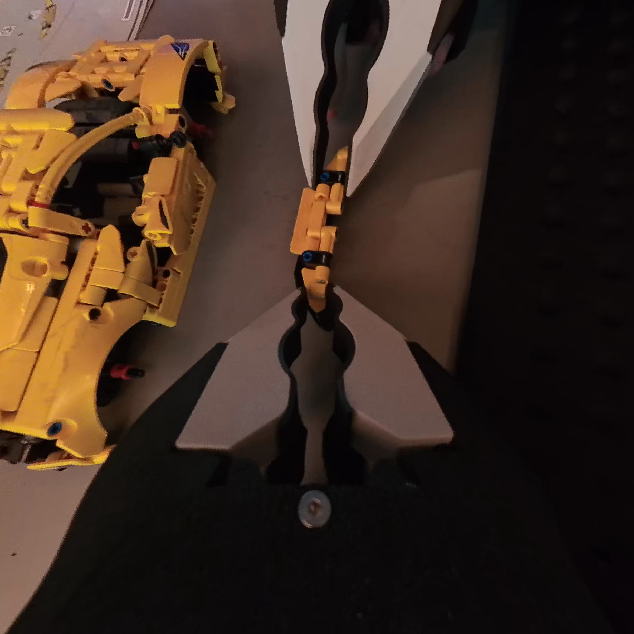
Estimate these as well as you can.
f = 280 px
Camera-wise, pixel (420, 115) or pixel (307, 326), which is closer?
pixel (307, 326)
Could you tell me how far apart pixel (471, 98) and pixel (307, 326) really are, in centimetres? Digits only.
18.1
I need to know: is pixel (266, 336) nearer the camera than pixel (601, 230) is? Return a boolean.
true
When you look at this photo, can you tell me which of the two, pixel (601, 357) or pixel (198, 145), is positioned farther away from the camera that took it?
pixel (198, 145)
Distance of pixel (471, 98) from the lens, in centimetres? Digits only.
17.7
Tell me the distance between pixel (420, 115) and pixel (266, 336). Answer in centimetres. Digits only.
18.2
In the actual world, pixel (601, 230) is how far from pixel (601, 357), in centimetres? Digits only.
5.9
